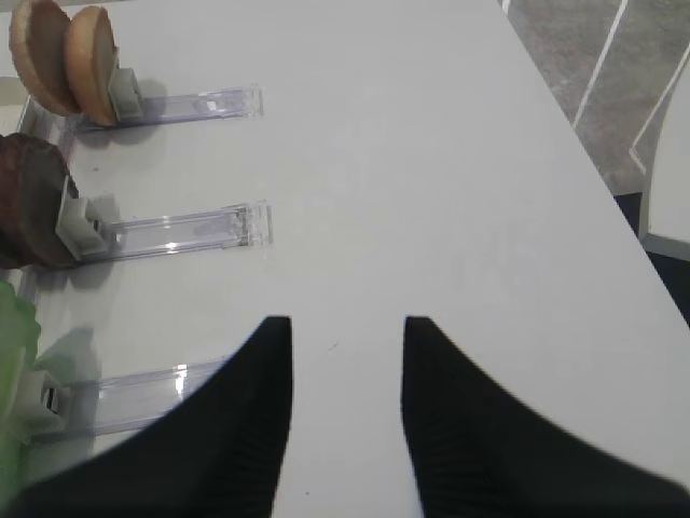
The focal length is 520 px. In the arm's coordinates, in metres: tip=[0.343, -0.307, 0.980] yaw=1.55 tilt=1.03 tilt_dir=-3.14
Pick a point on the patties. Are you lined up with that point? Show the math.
Patties: at (32, 210)
Spot straight below the gripper: below the picture
Gap right in the picture ≈ -0.198 m
Gap up in the picture ≈ 0.159 m
Picture right, in the arm's axes = (cos(yaw), sin(yaw)) = (cos(1.55), sin(1.55)) = (0.021, 1.000)
Picture up, in the arm's axes = (-sin(yaw), cos(yaw)) = (-1.000, 0.021)
Move = gap right × picture right + gap up × picture up = -0.198 × (0.021, 1.000) + 0.159 × (-1.000, 0.021) = (-0.163, -0.195) m
New position = tip + move = (0.343, -0.307) + (-0.163, -0.195) = (0.180, -0.502) m
Length of the move = √((-0.163)² + (-0.195)²) = 0.254 m
Lined up (within 0.02 m)? 0.254 ≥ 0.02, so no
